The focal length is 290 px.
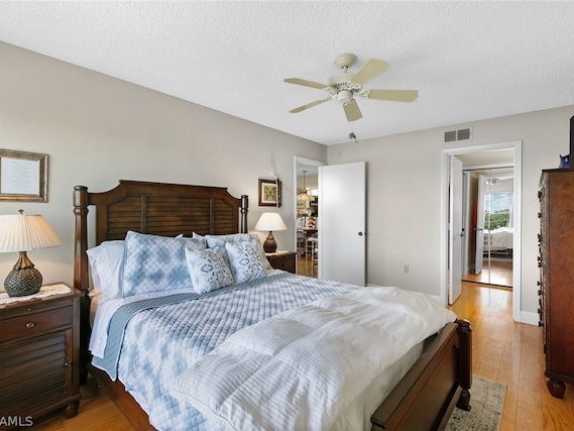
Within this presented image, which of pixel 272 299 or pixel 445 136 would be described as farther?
pixel 445 136

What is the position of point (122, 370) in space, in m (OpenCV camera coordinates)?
(-0.95, 0.90, 1.68)

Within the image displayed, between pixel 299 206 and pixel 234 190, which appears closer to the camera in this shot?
pixel 234 190

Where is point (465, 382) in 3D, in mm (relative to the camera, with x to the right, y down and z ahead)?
(1201, 1120, 1983)

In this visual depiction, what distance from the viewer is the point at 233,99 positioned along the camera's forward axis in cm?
307

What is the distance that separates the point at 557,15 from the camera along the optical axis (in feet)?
5.83

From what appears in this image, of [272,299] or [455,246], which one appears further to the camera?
[455,246]

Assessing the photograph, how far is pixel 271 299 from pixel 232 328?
0.53m

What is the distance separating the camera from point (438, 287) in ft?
13.6

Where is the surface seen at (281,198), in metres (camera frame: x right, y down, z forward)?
(-0.08, -0.25, 4.31)

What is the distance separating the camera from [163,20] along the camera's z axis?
1.83m

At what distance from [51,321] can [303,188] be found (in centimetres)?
770

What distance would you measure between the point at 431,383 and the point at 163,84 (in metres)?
3.04

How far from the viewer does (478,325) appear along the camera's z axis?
3.46 meters

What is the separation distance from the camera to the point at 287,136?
4402 mm

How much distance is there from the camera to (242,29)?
1916mm

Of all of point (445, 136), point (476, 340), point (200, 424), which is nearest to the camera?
point (200, 424)

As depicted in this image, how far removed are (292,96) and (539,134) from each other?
2.94m

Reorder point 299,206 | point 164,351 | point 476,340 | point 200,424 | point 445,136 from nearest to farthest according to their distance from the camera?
1. point 200,424
2. point 164,351
3. point 476,340
4. point 445,136
5. point 299,206

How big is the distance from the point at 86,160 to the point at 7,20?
988 millimetres

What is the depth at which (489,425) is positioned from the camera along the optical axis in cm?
188

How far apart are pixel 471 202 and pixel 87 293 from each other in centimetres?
645

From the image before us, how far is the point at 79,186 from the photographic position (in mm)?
2298
